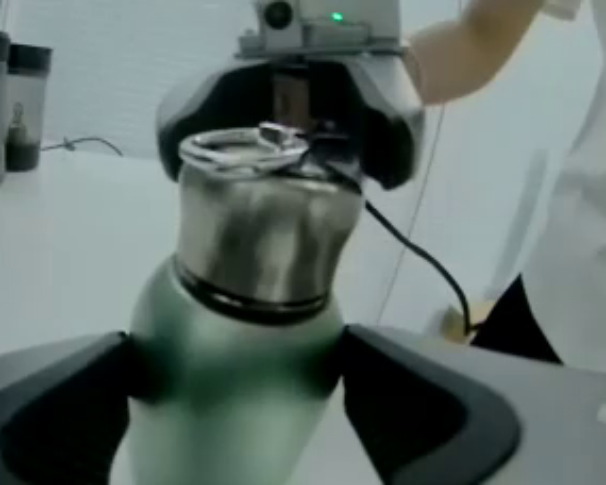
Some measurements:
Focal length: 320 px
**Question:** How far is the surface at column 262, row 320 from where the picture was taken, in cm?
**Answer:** In camera coordinates, the surface at column 262, row 320 has a depth of 9.2 centimetres.

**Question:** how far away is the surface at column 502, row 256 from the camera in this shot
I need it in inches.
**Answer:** Measured from the camera, the surface at column 502, row 256 is 47.9 inches away.

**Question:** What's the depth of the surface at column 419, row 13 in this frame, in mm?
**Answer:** In this image, the depth of the surface at column 419, row 13 is roughly 752 millimetres.

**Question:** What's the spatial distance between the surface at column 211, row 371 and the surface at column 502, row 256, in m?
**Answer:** Taking depth into account, the surface at column 211, row 371 and the surface at column 502, row 256 are 1.381 metres apart.

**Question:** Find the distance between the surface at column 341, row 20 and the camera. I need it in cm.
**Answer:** The surface at column 341, row 20 has a depth from the camera of 15.4 centimetres.

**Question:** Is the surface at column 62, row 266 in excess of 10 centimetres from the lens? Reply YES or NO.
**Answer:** YES

